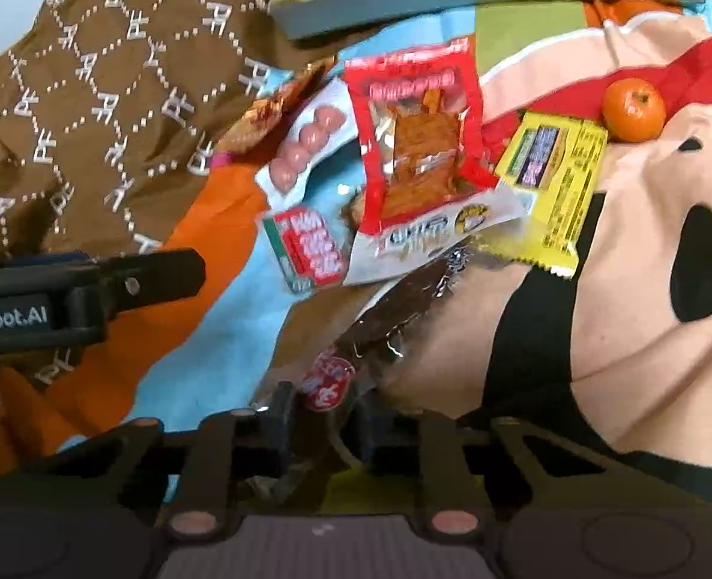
Question: For this image, is the point at [167, 366] less than 40 cm away from the camera? (Y/N)
Answer: Y

Question: For this image, is the point at [591, 216] less than 9 cm away from the camera? (Y/N)
Answer: N

Question: For this image, is the point at [549, 487] less than 8 cm away from the camera? (Y/N)
Answer: Y

Question: For this image, is the point at [21, 115] less than 60 cm away from the camera? (Y/N)
Answer: Y

Question: For this image, is the point at [233, 326] less than 30 cm away from the camera? (Y/N)
Answer: Y

Question: For this image, is the point at [378, 193] less than 10 cm away from the camera? (Y/N)
Answer: N

Question: Need depth of the point at [430, 316] from the camera.
Answer: 17.4 cm

